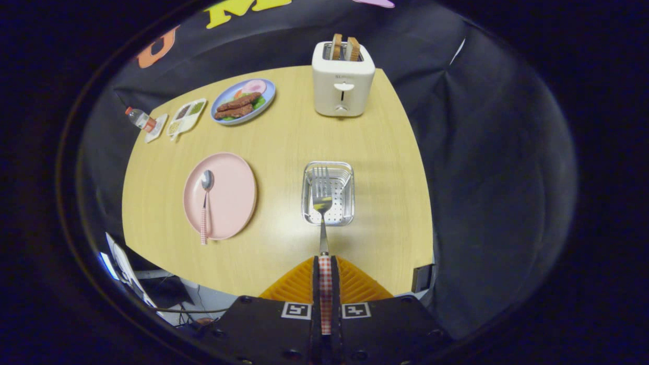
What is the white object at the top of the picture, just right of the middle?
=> It is a toaster with slices of bread sticking out of the top.
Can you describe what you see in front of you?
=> I see a light wooden table with a white toaster holding bread, a pink plate with a spoon on it, and a blue plate of food. A fork is held in the gripper over a silver tray with holes in it. Dark fabric hangs around the table, with colourful letter shapes near the top.
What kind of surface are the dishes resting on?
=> They are on a light wood-coloured tabletop.
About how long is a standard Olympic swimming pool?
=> About 50 metres.
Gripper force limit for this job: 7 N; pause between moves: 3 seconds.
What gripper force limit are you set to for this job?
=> My gripper force limit is 7 N.
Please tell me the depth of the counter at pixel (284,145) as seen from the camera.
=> The counter at pixel (284,145) appears at a camera distance of 372 millimetres.
